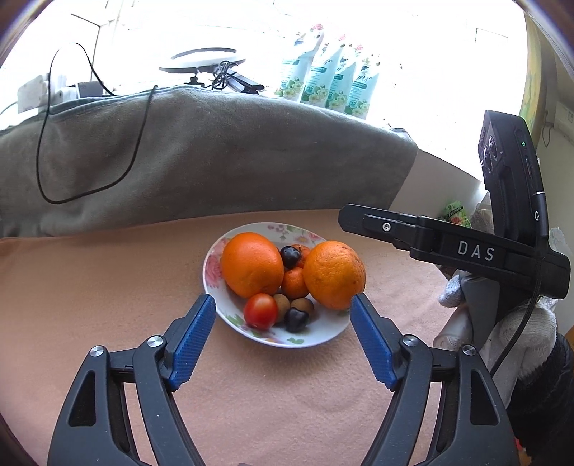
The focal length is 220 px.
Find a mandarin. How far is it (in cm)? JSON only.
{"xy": [294, 283], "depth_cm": 22.9}
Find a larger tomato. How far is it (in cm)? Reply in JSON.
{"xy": [261, 311], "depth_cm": 18.4}
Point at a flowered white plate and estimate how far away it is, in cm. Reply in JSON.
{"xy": [324, 324], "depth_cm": 21.1}
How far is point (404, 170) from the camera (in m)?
0.40
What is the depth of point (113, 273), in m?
0.21
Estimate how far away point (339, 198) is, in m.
0.40
